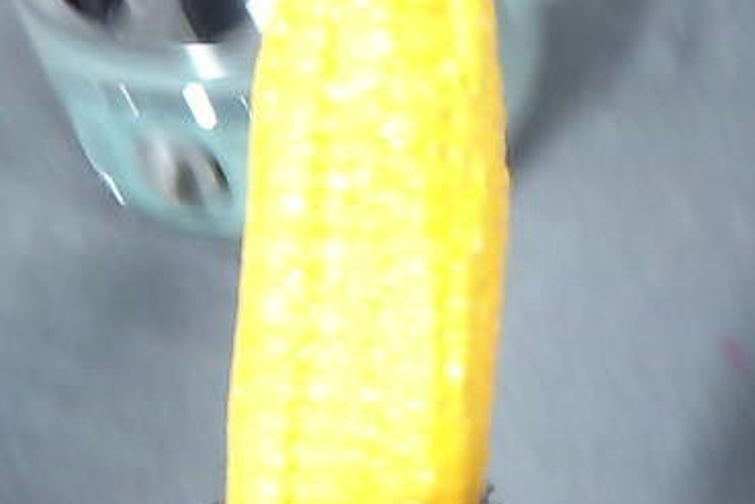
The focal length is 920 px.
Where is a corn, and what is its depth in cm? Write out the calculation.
Location: (377, 197)
Edges: (234, 355), (492, 370)
Span in pixels = sqrt((492 - 234)**2 + (370 - 355)**2) = 258 px
Physical span ~ 3.3 cm
Depth = focal length * physical span / span in pixels = 920 * 3.3 / 258 = 11.8 cm
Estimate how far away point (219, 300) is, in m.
0.456
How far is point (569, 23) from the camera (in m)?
0.516
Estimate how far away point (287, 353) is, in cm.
11.4
